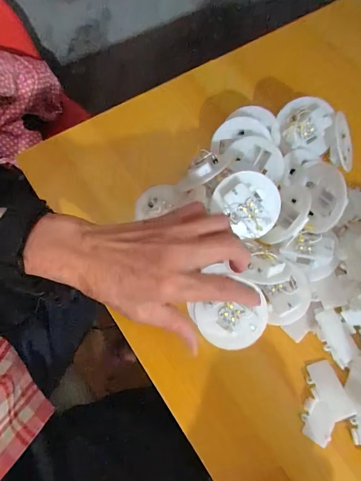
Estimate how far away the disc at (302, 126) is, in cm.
35.5
